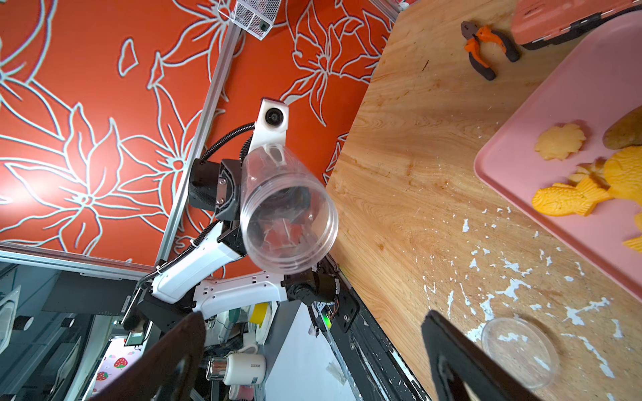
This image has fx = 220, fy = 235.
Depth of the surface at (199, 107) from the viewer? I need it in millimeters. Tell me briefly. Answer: The surface at (199, 107) is at a depth of 635 mm.
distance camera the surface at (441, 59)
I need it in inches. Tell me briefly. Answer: The depth of the surface at (441, 59) is 19.4 in.
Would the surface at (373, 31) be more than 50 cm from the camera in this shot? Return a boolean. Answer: True
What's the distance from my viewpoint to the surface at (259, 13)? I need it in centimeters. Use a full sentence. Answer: The range from the camera to the surface at (259, 13) is 49.6 cm.
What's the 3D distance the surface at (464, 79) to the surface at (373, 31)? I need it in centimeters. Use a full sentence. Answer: The vector from the surface at (464, 79) to the surface at (373, 31) has a length of 44.3 cm.
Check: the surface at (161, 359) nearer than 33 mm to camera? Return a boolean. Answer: False
